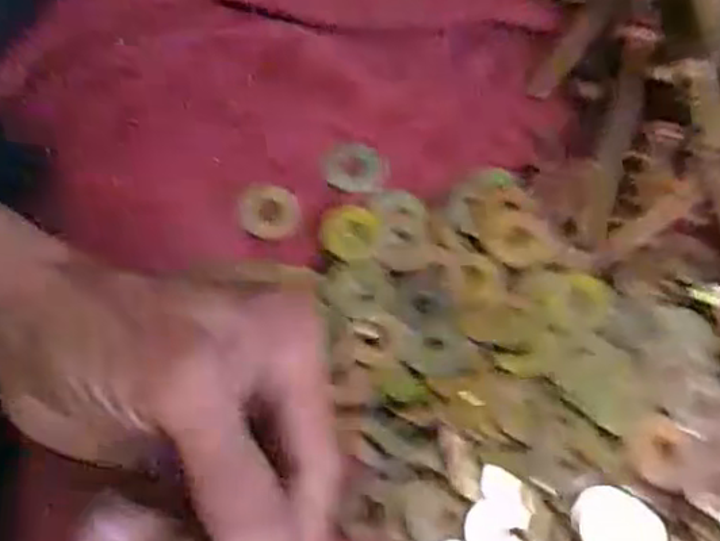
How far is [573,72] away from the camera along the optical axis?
0.397m

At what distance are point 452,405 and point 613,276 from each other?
0.279ft

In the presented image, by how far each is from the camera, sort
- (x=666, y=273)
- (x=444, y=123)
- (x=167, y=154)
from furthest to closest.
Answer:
(x=167, y=154), (x=444, y=123), (x=666, y=273)

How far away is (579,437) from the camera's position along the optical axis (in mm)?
322

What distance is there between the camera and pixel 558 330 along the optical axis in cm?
34.4

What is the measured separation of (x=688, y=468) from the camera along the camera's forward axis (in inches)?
12.66

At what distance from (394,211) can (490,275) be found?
0.047 meters

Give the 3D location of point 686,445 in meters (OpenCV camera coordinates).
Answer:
(0.119, 0.064, 0.324)

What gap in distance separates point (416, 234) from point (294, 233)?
0.050 metres

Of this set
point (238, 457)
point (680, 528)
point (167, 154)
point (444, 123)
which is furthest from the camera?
point (167, 154)

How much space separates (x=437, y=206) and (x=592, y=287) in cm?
7.1

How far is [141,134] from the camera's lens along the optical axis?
531 mm

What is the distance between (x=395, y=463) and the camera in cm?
33.4

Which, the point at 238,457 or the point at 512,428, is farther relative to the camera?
the point at 512,428

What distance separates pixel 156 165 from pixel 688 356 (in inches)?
13.26

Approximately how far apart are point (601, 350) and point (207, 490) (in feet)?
0.557

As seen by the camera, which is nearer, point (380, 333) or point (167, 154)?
point (380, 333)

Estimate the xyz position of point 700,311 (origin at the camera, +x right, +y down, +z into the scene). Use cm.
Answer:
(13.5, 1.6, 35.3)

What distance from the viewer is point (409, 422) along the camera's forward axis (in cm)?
33.5

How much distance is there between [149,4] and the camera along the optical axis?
1.515ft

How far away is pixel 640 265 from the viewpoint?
14.11 inches

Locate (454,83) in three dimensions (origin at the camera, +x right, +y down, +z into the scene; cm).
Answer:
(4.3, -8.6, 40.9)

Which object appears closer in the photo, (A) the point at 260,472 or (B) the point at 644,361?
(A) the point at 260,472
